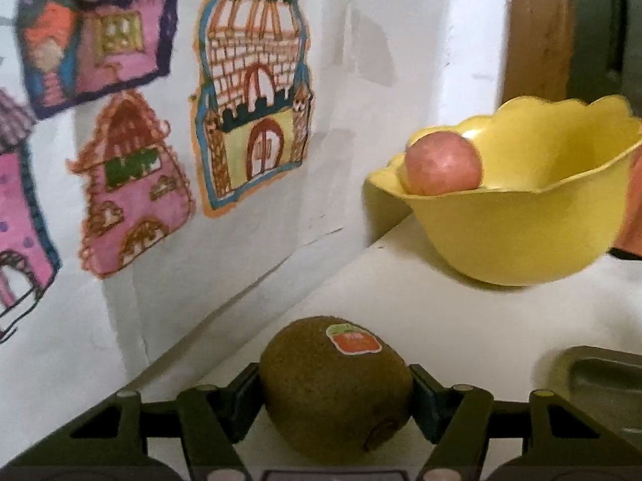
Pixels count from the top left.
Prompt: Quick one: depth of the brown kiwi? I need it in metres.
Response: Around 0.116 meters.

Prompt: Give your best guess for how wide the brown kiwi is. I need it in metres.
Response: Looks like 0.051 meters.

Prompt: How far from the camera would you say the yellow scalloped bowl is? I need it in metres.
Response: Its depth is about 0.173 meters.

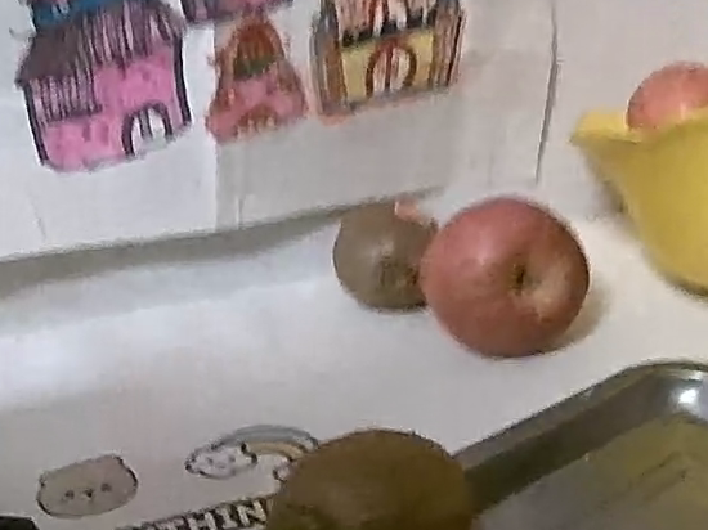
Prompt: Quick one: depth of the kiwi @ [373, 507]? I need it in metres.
Response: Around 0.260 meters.

Prompt: Give your best guess for how wide the red apple @ [502, 274] is. I need it in metres.
Response: Looks like 0.070 meters.

Prompt: How far from the camera would you say the red apple @ [502, 274] is? I need it in metres.
Response: Its depth is about 0.405 meters.

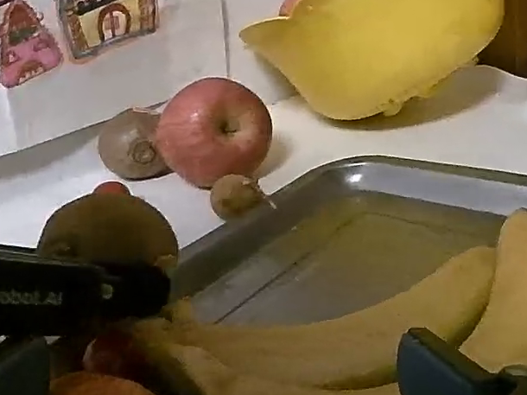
Prompt: Quick one: depth of the apple @ [214, 130]? I need it in metres.
Response: Around 0.395 meters.

Prompt: Give your best guess for how wide the apple @ [214, 130] is. I need it in metres.
Response: Looks like 0.069 meters.

Prompt: How far from the camera would you say the yellow bowl is? I need it in metres.
Response: Its depth is about 0.385 meters.

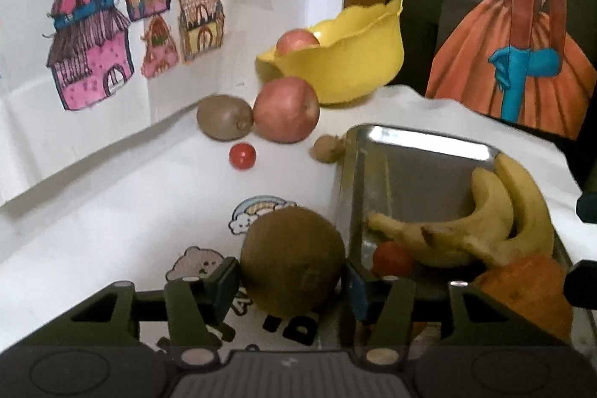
Prompt: Quick one: depth of the cherry tomato @ [241, 156]? I need it in metres.
Response: Around 0.279 meters.

Prompt: Give your best guess for how wide the cherry tomato @ [241, 156] is. I need it in metres.
Response: Looks like 0.024 meters.

Prompt: How far from the camera would you say the red apple @ [286, 109] is? I need it in metres.
Response: Its depth is about 0.300 meters.

